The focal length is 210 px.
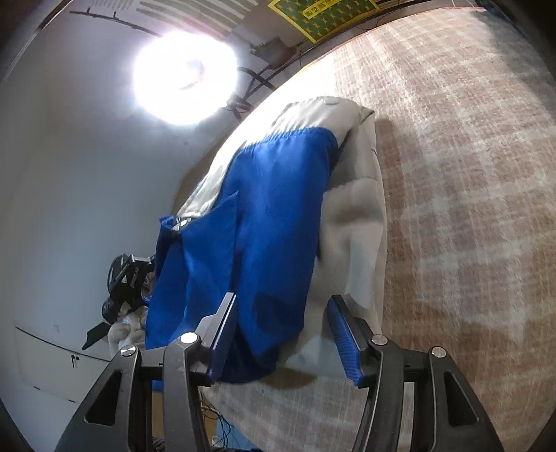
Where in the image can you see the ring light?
(185, 76)

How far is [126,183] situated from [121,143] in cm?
45.2

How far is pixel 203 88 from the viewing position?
1.639 feet

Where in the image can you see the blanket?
(469, 173)

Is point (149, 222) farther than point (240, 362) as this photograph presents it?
Yes

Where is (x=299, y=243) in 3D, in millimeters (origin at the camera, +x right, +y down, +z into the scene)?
(11, 1, 117)

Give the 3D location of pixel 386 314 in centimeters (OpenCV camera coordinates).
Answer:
(6.7, 4.5, 11.5)

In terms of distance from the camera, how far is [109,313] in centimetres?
23.7

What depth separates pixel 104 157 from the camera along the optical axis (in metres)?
1.58

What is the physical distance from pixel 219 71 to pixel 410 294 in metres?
0.69

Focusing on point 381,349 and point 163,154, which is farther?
point 163,154

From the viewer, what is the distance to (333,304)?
10.1 cm

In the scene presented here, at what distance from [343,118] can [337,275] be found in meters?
0.11

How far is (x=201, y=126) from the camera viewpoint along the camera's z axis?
1.74 metres

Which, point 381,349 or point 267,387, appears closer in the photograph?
point 381,349

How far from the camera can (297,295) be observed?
0.12 m

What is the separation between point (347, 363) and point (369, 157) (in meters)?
0.12

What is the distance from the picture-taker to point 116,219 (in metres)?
1.77

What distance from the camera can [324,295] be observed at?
0.12 metres

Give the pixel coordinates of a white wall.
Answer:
(70, 173)
